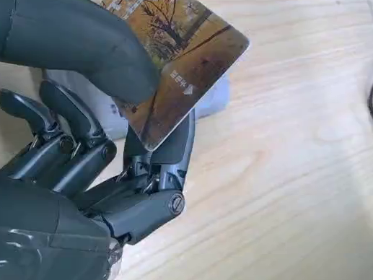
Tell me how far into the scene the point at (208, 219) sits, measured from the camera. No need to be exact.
Roughly 23 centimeters from the viewpoint.

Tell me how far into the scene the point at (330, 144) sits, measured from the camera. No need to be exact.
Roughly 32 centimeters from the viewpoint.

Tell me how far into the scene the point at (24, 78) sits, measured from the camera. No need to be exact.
Roughly 18 centimeters from the viewpoint.

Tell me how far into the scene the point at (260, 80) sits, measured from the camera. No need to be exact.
Roughly 28 centimeters from the viewpoint.

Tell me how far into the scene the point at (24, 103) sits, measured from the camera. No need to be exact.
Roughly 14 centimeters from the viewpoint.

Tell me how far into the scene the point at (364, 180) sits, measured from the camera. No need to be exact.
Roughly 35 centimeters from the viewpoint.

